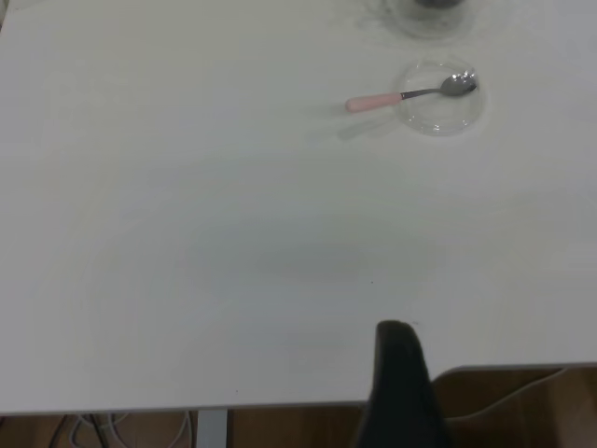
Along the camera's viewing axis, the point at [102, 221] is fifty-two centimetres out.
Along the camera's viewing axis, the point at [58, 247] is fifty-one centimetres out.
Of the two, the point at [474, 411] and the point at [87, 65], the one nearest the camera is the point at [87, 65].
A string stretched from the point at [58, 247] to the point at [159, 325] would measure twelve centimetres.
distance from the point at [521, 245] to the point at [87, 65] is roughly forty-six centimetres
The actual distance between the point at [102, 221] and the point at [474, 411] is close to ninety-four centimetres.
